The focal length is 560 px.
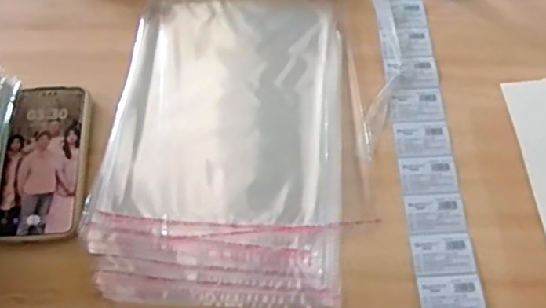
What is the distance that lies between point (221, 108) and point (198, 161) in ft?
0.222

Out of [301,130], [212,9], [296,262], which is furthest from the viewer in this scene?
[212,9]

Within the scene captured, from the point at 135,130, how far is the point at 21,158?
11.6 cm

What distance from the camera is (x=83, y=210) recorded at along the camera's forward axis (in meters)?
0.557

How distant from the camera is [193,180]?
579mm

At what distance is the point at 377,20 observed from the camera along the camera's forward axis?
25.59 inches

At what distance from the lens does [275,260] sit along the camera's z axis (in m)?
0.546

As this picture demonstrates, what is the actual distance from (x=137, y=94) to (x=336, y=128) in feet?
0.726

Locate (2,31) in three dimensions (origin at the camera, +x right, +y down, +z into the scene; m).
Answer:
(-0.317, -0.143, 0.665)

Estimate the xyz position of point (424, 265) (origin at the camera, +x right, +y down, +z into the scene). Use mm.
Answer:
(147, 107, 542)

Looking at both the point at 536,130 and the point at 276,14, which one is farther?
the point at 276,14

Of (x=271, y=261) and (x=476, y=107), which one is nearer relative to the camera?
(x=271, y=261)

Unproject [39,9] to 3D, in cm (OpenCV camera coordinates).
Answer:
(-28.1, -17.4, 68.1)

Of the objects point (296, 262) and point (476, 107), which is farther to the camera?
point (476, 107)

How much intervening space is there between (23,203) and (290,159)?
0.880ft

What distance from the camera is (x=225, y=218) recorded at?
0.565 meters

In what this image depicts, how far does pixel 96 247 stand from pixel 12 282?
0.082 meters

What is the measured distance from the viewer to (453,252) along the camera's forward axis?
0.546 metres

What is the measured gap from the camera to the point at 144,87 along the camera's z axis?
0.624 metres

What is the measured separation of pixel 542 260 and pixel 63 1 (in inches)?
23.79

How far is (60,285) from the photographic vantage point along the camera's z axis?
53.8 centimetres

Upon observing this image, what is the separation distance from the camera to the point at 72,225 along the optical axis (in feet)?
1.806

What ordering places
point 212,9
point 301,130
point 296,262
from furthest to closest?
1. point 212,9
2. point 301,130
3. point 296,262
